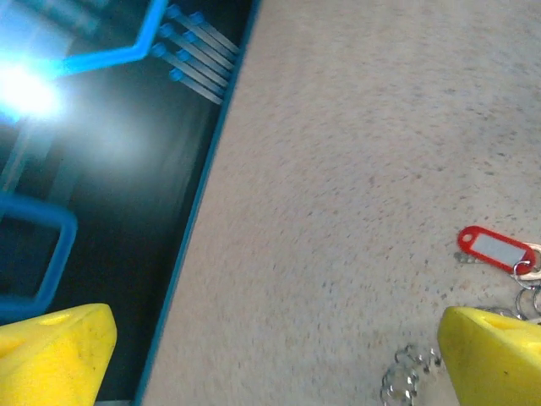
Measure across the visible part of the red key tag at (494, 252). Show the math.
Physical size: about 2.2 cm
Opposite edges: (490, 263), (503, 235)
Size in pixels = sqrt((503 - 490)^2 + (263 - 235)^2) = 31 px
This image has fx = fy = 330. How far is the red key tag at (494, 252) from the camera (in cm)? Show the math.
Distance from the camera = focal length * physical size / size in pixels = 330 * 2.2 / 31 = 23.4 cm
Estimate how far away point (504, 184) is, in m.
0.235
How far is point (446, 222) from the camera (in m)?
0.255
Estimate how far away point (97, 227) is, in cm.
44.7
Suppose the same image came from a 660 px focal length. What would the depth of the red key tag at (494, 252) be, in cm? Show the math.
Distance from the camera = focal length * physical size / size in pixels = 660 * 2.2 / 31 = 46.8 cm
